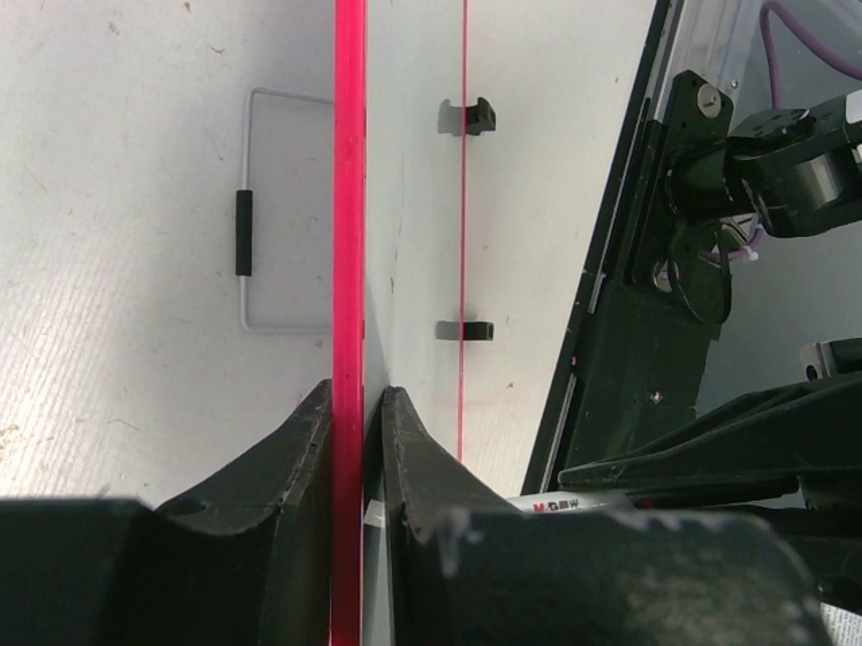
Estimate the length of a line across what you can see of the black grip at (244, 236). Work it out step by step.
Real size ≈ 5.3 cm
Endpoints: (244, 190), (244, 276)
Apparent size = 276 - 190 = 86 px
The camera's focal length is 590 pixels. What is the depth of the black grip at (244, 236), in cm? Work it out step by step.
Distance from the camera = focal length × real size / apparent size = 590 × 5.3 / 86 = 36.4 cm
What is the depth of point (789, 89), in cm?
56.7
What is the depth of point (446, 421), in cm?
42.2
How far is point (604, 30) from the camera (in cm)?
47.5
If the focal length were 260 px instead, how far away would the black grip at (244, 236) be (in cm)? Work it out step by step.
Distance from the camera = focal length × real size / apparent size = 260 × 5.3 / 86 = 16.0 cm
